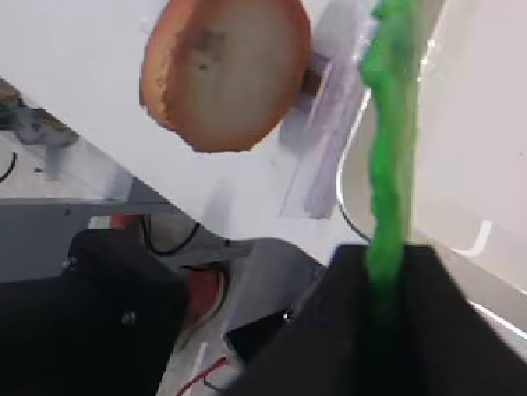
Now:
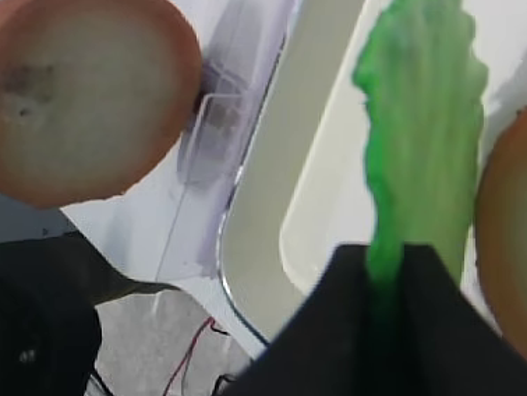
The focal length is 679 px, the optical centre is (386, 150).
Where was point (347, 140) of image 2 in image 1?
[437, 94]
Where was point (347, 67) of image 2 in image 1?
[436, 40]
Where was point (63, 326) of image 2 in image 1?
[157, 293]
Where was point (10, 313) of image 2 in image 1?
[106, 285]
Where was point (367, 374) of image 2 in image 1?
on the gripper
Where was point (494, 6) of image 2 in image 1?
out of view
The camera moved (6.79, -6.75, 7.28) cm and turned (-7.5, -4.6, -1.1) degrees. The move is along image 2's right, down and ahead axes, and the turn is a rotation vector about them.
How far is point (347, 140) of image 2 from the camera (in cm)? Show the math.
Same point in image 1: (437, 94)
Lens distortion: small
Corrected for the turn = (437, 94) rotated by (7.5, 4.6, 1.1) degrees = (496, 4)
Shift in x = 496 − 347 = 149 px
Pixels from centre = 496 − 386 = 110 px
Depth = (focal length × move right − pixels from centre × move ahead) ÷ shift = (679 × 6.79 − 110 × 7.28) ÷ 149 = (4610.41 − 800.8) ÷ 149 = 3809.61 ÷ 149 = 25.6 cm
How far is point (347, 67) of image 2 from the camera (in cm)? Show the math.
Same point in image 1: (436, 40)
Lens distortion: small
Corrected for the turn = (436, 40) rotated by (7.5, 4.6, 1.1) degrees = (497, -54)
Shift in x = 497 − 347 = 150 px
Pixels from centre = 497 − 386 = 111 px
Depth = (focal length × move right − pixels from centre × move ahead) ÷ shift = (679 × 6.79 − 111 × 7.28) ÷ 150 = (4610.41 − 808.08) ÷ 150 = 3802.33 ÷ 150 = 25.3 cm
